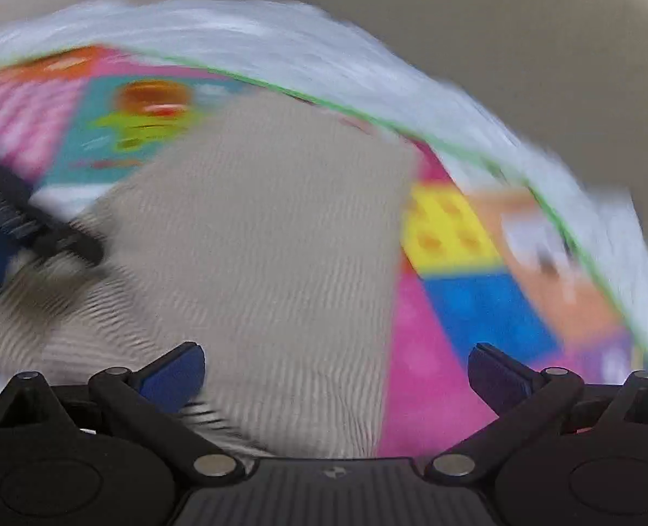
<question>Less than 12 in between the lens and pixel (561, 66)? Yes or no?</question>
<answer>no</answer>
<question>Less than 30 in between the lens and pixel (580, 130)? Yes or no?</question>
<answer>yes</answer>
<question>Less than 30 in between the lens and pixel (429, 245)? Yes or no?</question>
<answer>yes</answer>
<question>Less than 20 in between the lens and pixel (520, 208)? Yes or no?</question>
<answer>yes</answer>
